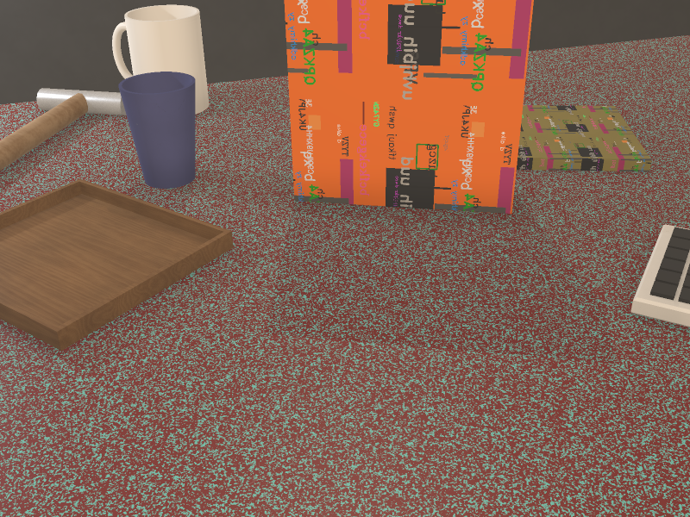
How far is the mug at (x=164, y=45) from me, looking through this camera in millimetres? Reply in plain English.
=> From the lens, the mug at (x=164, y=45) is about 894 mm away.
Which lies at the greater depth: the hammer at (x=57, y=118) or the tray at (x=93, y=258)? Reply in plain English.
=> Of the hammer at (x=57, y=118) and the tray at (x=93, y=258), the camera is farther from the hammer.
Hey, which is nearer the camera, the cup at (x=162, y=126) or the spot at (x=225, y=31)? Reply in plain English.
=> Measured from the camera, the closer of the cup at (x=162, y=126) and the spot at (x=225, y=31) is the cup at (x=162, y=126).
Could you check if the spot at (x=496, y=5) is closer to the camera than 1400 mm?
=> yep
